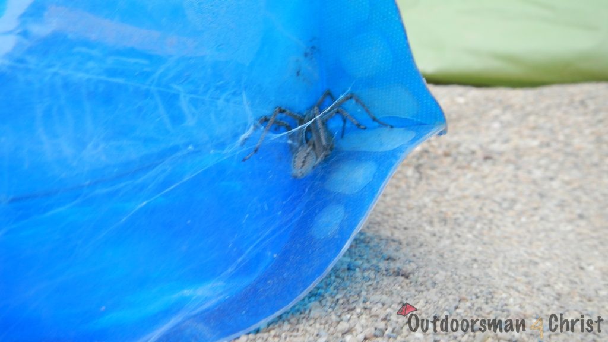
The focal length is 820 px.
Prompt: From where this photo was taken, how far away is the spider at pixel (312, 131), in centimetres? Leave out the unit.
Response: 17.8

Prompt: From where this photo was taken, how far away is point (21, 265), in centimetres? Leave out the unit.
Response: 15.1

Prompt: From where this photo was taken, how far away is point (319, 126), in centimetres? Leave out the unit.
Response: 17.7

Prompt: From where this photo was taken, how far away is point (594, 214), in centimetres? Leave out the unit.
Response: 19.8

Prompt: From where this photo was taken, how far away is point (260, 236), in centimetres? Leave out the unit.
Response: 16.3

